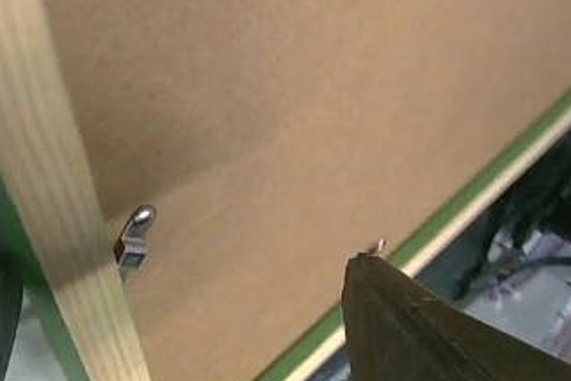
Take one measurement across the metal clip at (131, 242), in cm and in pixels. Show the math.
Actual size: about 1.7 cm
Opposite edges: (124, 274), (141, 206)
Size in pixels = sqrt((141 - 124)^2 + (274 - 206)^2) = 70 px
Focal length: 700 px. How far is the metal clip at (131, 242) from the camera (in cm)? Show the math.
Depth = focal length * actual size / size in pixels = 700 * 1.7 / 70 = 17.0 cm
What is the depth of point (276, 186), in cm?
20.1
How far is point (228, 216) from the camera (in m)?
0.190
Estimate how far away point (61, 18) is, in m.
0.120
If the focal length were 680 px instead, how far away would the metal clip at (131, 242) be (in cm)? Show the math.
Depth = focal length * actual size / size in pixels = 680 * 1.7 / 70 = 16.5 cm
